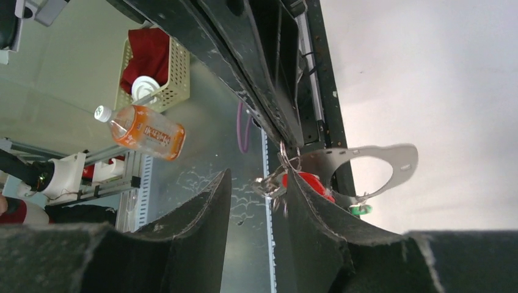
Could the gripper sweep through the whole right half of the photo and hit the part of the basket at column 173, row 93?
Answer:
no
Stitching this image onto the left end of a panorama, would the bottle at column 145, row 131 sit nearer the stitch line than the far edge?
Answer:
no
